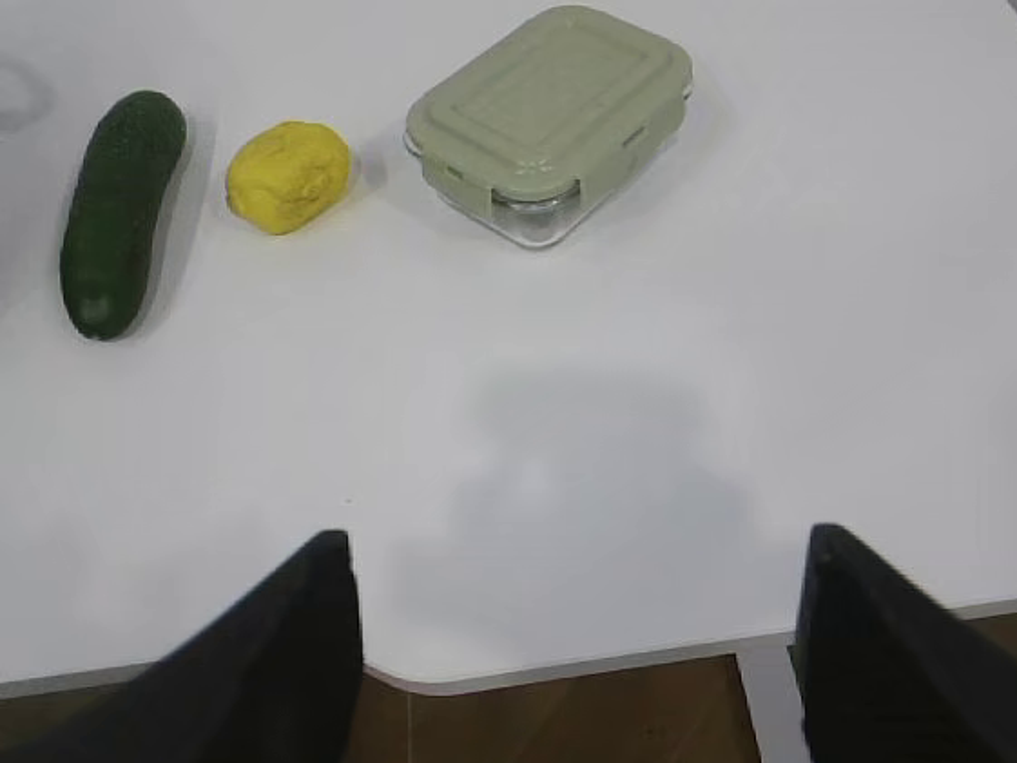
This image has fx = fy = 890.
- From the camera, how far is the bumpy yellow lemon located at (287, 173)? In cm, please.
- 45.0 centimeters
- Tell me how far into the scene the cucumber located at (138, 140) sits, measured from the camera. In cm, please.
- 47.0 centimeters
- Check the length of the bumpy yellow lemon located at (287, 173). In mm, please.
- 66 millimeters
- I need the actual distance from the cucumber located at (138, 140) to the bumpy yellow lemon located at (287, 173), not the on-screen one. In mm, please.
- 89 millimeters
